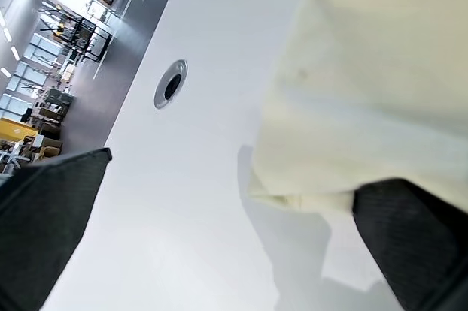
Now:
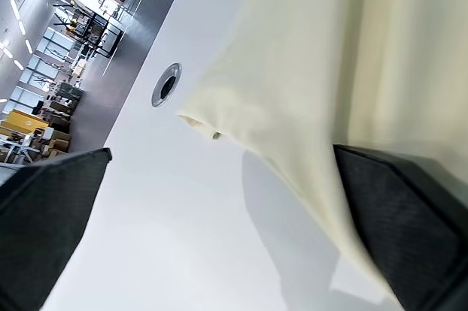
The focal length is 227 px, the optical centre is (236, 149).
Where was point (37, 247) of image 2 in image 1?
on the gripper
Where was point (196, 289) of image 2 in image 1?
out of view
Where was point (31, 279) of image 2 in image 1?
on the gripper
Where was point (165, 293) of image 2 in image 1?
out of view
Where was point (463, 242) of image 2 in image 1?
on the gripper
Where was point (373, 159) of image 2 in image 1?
on the gripper
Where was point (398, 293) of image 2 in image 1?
on the gripper
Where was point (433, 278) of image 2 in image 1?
on the gripper
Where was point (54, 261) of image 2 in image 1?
on the gripper
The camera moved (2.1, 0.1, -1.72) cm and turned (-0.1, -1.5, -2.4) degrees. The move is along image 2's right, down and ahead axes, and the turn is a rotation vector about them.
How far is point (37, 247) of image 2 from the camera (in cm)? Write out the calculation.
Same point in image 1: it moves with the camera, so can't triangulate
Estimated depth ≈ 5.8 cm
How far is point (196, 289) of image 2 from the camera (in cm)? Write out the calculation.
Same point in image 1: out of view, so can't triangulate
Estimated depth ≈ 12.7 cm
